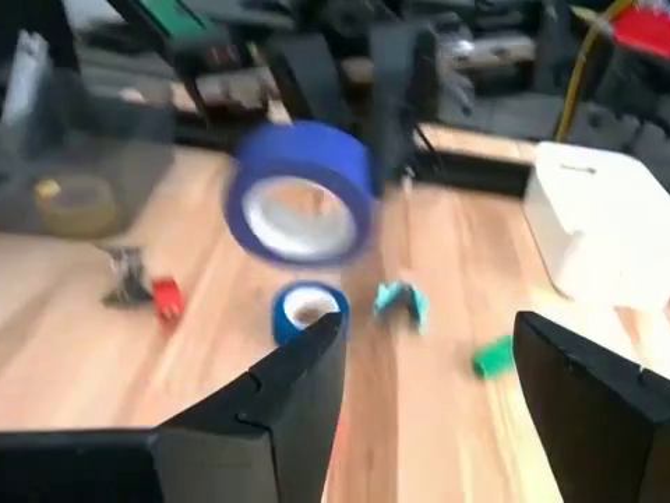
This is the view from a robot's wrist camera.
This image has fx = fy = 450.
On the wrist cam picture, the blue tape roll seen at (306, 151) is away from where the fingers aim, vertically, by 33 mm up.
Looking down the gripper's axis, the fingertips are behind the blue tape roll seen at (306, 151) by 65 mm.
